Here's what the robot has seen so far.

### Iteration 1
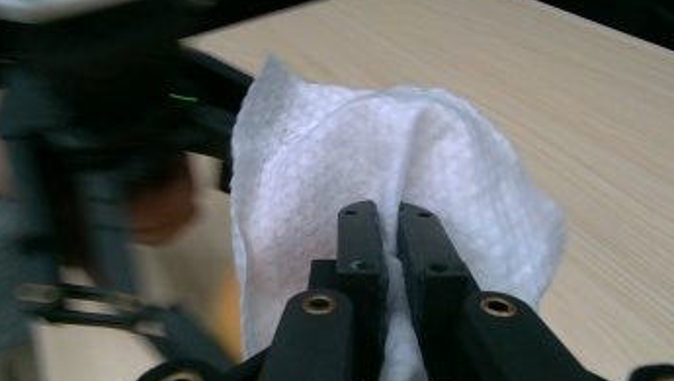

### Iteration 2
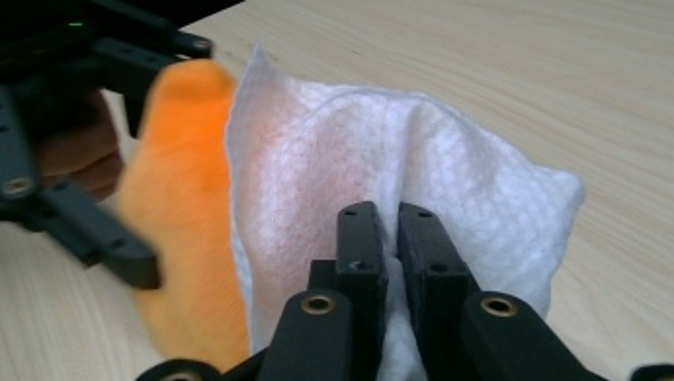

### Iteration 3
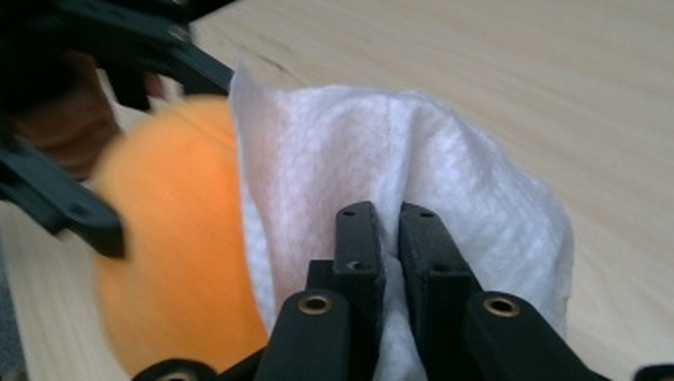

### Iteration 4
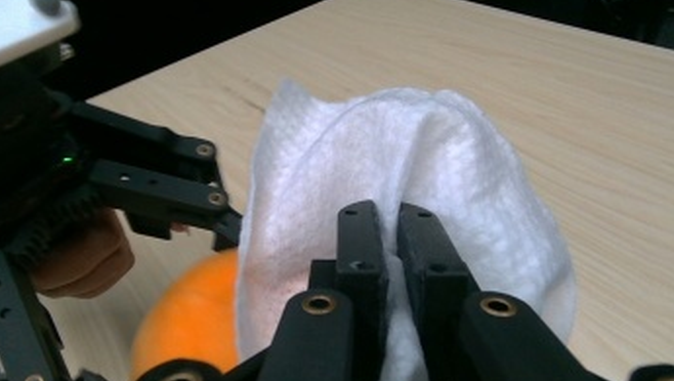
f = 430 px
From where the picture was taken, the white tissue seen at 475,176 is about 0.120 m away.
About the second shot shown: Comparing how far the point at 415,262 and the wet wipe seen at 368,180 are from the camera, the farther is the wet wipe seen at 368,180.
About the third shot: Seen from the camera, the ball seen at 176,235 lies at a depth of 0.124 m.
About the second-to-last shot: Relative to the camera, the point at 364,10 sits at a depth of 0.458 m.
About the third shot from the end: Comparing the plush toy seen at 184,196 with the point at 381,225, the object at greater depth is the plush toy seen at 184,196.
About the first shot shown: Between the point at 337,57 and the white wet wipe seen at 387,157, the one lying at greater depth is the point at 337,57.
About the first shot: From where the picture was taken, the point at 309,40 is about 0.487 m away.
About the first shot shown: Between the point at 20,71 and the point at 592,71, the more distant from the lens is the point at 592,71.
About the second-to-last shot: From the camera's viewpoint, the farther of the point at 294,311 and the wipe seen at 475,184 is the wipe seen at 475,184.
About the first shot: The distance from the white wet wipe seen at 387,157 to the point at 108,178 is 0.088 m.
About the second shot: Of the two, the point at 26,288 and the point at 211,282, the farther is the point at 26,288.
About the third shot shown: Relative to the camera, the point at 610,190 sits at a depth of 0.236 m.
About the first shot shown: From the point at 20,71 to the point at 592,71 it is 0.457 m.
